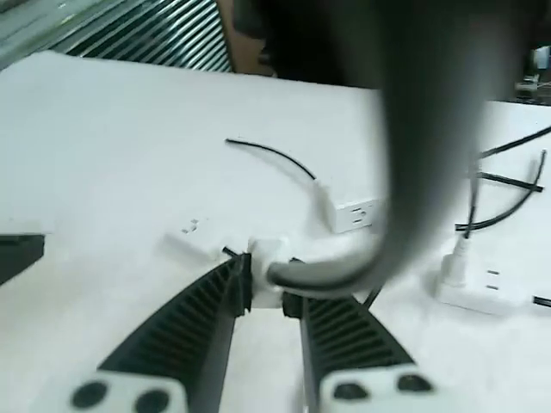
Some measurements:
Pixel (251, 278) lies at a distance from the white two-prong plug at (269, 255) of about one centimetre.
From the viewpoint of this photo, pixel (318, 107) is forty-three centimetres away.
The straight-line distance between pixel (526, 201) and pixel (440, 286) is twelve centimetres.
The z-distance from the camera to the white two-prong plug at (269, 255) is twelve centimetres.
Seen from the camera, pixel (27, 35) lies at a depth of sixty-seven centimetres.
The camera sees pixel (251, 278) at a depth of thirteen centimetres.
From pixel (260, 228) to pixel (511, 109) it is twenty-eight centimetres.
